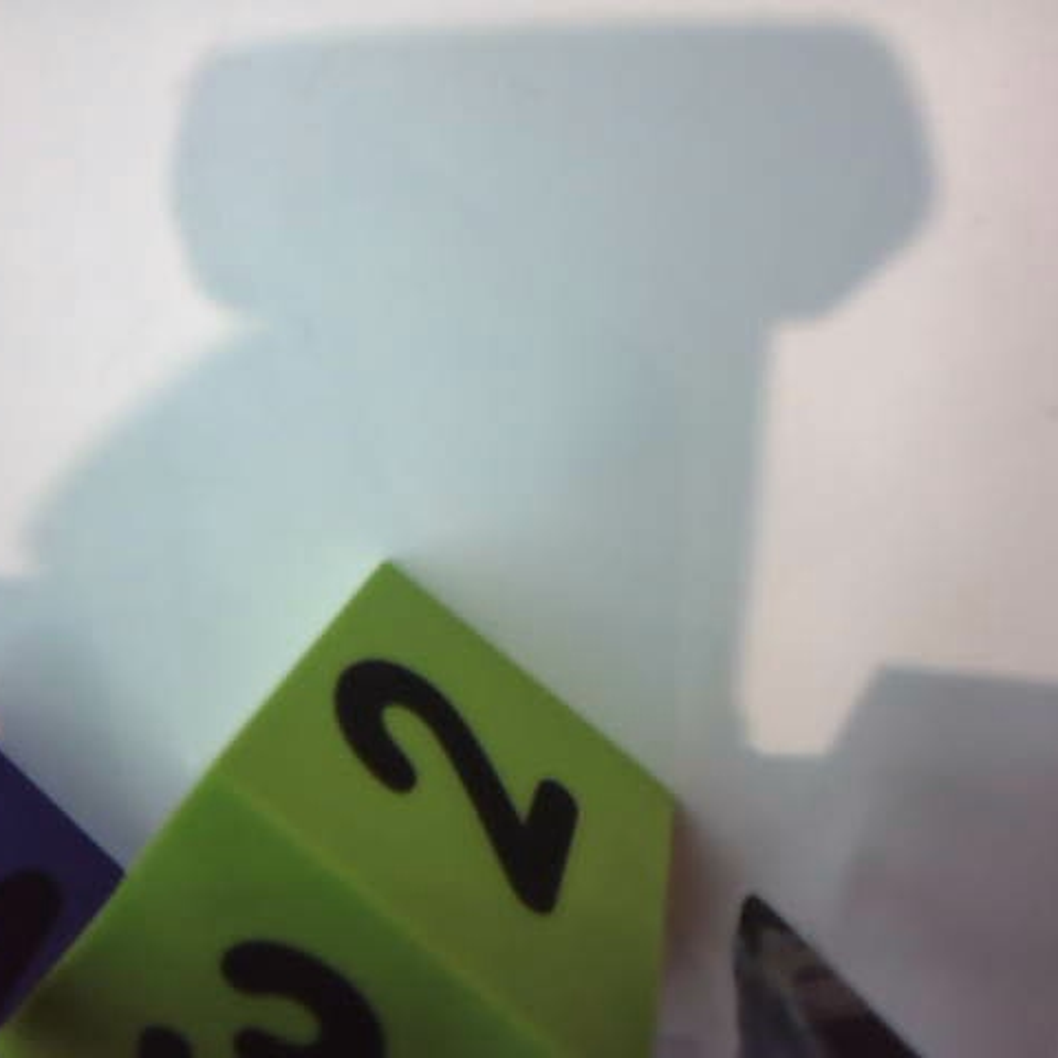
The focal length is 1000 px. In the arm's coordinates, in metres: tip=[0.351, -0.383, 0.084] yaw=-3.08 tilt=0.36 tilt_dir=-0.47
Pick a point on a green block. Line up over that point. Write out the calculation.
Green block: pixel (415, 825)
Going straight down, the gripper lands at: (348, 932)
Error right in the image ≈ 0.005 m
Error up in the image ≈ 0.010 m
Image right, in the arm's axes = (cos(yaw), sin(yaw)) = (cos(-3.08), sin(-3.08)) = (-0.998, -0.062)
Image up, in the arm's axes = (-sin(yaw), cos(yaw)) = (0.062, -0.998)
Move = error right · image right + error up · image up = 0.005 · (-0.998, -0.062) + 0.010 · (0.062, -0.998) = (-0.004, -0.010) m
New position = tip + move = (0.351, -0.383) + (-0.004, -0.010) = (0.347, -0.393) m
Distance to move = √((-0.004)² + (-0.010)²) = 0.011 m
Lined up to begin with (within 0.02 m)? 0.011 < 0.02, so yes
